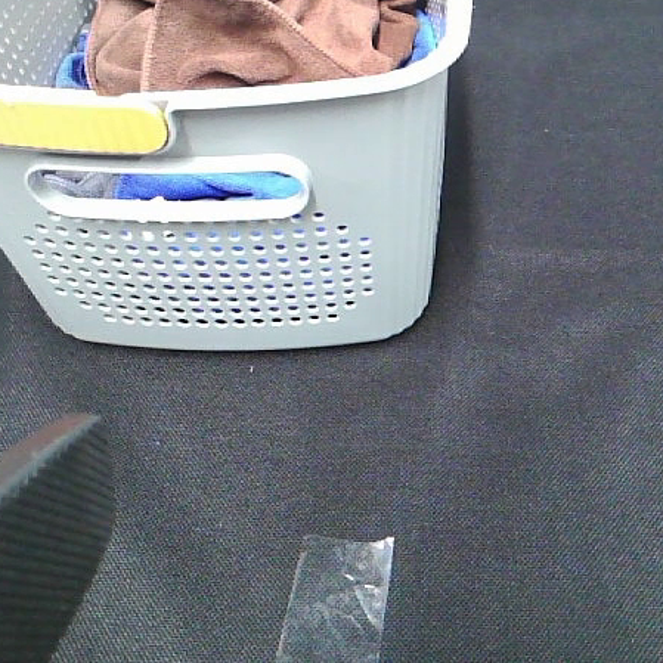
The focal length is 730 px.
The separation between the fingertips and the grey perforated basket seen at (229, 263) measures 254 mm.
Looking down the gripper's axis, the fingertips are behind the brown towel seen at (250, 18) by 375 mm.
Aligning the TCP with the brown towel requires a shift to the left.
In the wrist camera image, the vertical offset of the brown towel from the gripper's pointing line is 61 mm up.
